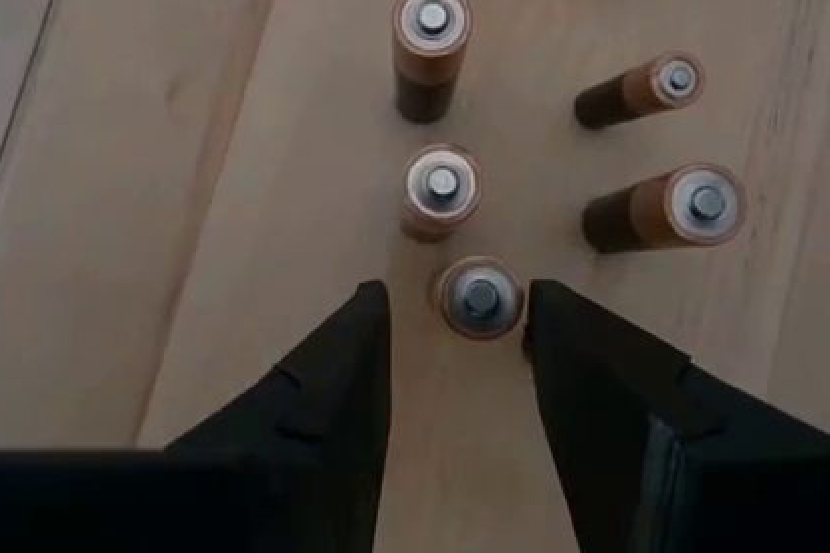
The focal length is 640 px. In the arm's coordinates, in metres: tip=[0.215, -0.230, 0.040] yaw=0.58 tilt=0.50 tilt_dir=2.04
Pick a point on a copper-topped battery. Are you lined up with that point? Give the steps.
Copper-topped battery: pixel (440, 173)
Spot straight below the gripper: (450, 313)
Offset right in the image ~ -0.003 m
Offset up in the image ~ 0.023 m
Image right, in the arm's axes = (cos(yaw), sin(yaw)) = (cos(0.58), sin(0.58)) = (0.836, 0.548)
Image up, in the arm's axes = (-sin(yaw), cos(yaw)) = (-0.548, 0.836)
Move = offset right * image right + offset up * image up = -0.003 * (0.836, 0.548) + 0.023 * (-0.548, 0.836) = (-0.015, 0.018) m
Goal = tip + move = (0.215, -0.230) + (-0.015, 0.018) = (0.200, -0.212) m
Distance to move = sqrt((-0.015)**2 + 0.018**2) = 0.023 m
Lined up (within 0.02 m)? 0.023 >= 0.02, so no
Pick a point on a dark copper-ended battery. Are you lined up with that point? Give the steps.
Dark copper-ended battery: pixel (432, 20)
Spot straight below the gripper: (450, 313)
Offset right in the image ~ -0.003 m
Offset up in the image ~ 0.050 m
Image right, in the arm's axes = (cos(yaw), sin(yaw)) = (cos(0.58), sin(0.58)) = (0.836, 0.548)
Image up, in the arm's axes = (-sin(yaw), cos(yaw)) = (-0.548, 0.836)
Move = offset right * image right + offset up * image up = -0.003 * (0.836, 0.548) + 0.050 * (-0.548, 0.836) = (-0.030, 0.040) m
Goal = tip + move = (0.215, -0.230) + (-0.030, 0.040) = (0.185, -0.190) m
Distance to move = sqrt((-0.030)**2 + 0.040**2) = 0.050 m
Lined up (within 0.02 m)? 0.050 >= 0.02, so no
